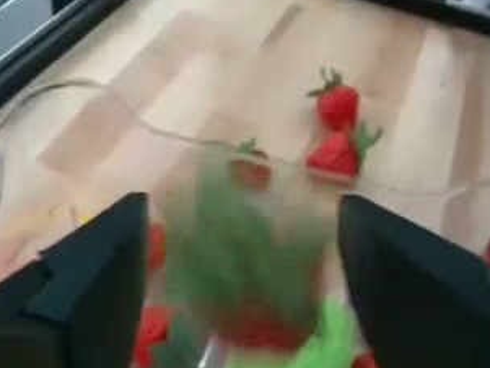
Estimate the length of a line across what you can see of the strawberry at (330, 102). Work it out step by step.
True size ~ 2.9 cm
Edge pixels: (319, 114), (347, 87)
Apparent size = sqrt((347 - 319)**2 + (114 - 87)**2) = 39 px
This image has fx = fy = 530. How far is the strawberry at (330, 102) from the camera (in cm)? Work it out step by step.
Distance = focal length * true size / apparent size = 530 * 2.9 / 39 = 39.4 cm
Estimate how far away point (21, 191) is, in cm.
33.9
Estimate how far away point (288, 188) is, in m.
0.356
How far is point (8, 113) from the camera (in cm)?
39.1
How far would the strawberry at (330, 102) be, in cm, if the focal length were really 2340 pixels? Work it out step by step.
Distance = focal length * true size / apparent size = 2340 * 2.9 / 39 = 174.0 cm
